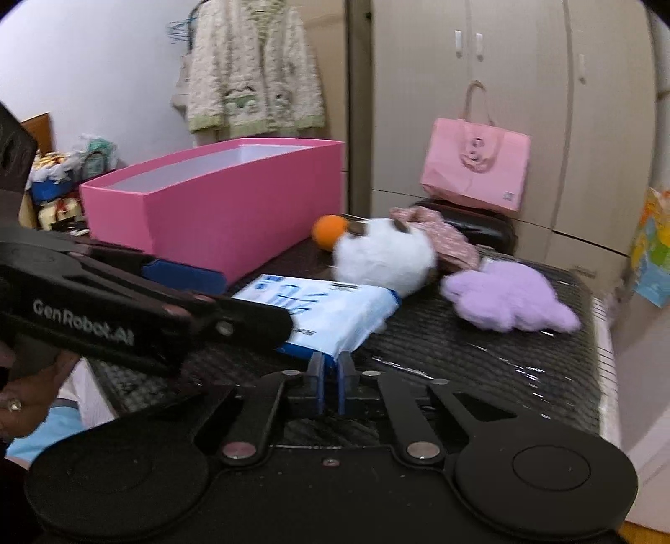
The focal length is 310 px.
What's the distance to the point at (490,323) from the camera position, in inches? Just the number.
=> 8.1
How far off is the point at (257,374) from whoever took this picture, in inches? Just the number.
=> 7.8
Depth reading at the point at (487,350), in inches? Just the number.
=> 8.1
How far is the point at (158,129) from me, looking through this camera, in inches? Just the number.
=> 49.8
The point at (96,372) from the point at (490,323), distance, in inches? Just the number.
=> 11.8
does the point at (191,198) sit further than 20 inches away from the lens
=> No
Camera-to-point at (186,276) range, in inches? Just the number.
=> 7.4
